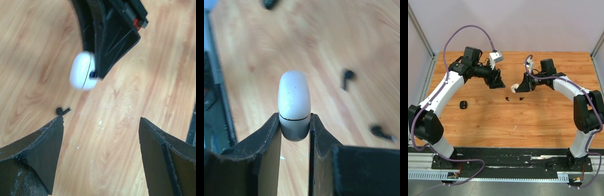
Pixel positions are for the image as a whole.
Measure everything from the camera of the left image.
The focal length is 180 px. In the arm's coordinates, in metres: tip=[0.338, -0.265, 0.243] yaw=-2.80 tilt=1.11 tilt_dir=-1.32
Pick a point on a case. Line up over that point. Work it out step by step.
Case: pixel (83, 70)
Where the gripper would land: (80, 130)
Offset right in the picture ~ -0.011 m
Offset up in the picture ~ 0.073 m
Picture right, in the arm's axes = (cos(yaw), sin(yaw)) = (cos(-2.80), sin(-2.80)) = (-0.942, -0.335)
Picture up, in the arm's axes = (-sin(yaw), cos(yaw)) = (0.335, -0.942)
Move = offset right * picture right + offset up * picture up = -0.011 * (-0.942, -0.335) + 0.073 * (0.335, -0.942) = (0.035, -0.065) m
Goal = tip + move = (0.338, -0.265) + (0.035, -0.065) = (0.373, -0.330) m
Distance to move = sqrt(0.035**2 + (-0.065)**2) = 0.074 m
Lined up already (within 0.02 m)? 0.074 >= 0.02, so no
